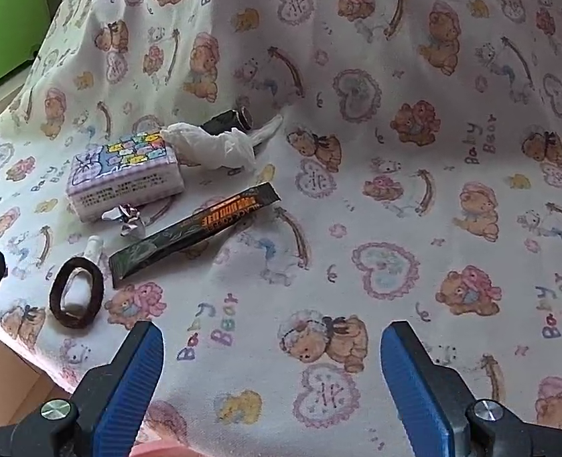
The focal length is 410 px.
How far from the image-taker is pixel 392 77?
0.805ft

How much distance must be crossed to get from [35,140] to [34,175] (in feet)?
0.168

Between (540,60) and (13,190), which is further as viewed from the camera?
(13,190)

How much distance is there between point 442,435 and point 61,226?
260 millimetres

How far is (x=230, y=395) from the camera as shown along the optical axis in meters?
0.159

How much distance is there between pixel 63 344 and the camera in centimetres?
18.3

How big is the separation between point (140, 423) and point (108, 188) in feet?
0.594

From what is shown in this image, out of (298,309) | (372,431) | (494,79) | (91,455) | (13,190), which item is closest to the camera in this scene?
(91,455)

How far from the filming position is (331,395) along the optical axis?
0.155 metres

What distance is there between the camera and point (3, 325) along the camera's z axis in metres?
0.197

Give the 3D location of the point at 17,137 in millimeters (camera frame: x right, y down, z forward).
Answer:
(-259, -88, 337)

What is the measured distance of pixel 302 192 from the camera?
0.238 metres

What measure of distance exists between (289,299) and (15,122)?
331 millimetres

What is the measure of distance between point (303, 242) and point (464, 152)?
13.2 cm

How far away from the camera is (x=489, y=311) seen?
0.172 metres

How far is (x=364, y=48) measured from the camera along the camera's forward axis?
0.245 metres

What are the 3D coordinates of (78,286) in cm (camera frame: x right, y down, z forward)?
(-11.4, 3.3, 21.1)

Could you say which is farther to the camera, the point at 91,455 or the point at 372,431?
the point at 372,431

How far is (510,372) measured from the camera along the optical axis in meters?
0.148

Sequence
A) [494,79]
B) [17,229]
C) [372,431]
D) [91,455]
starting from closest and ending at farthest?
[91,455], [372,431], [494,79], [17,229]

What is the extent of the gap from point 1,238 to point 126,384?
0.235 m

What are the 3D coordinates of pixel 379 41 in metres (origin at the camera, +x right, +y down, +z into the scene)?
(0.063, -0.119, 0.238)
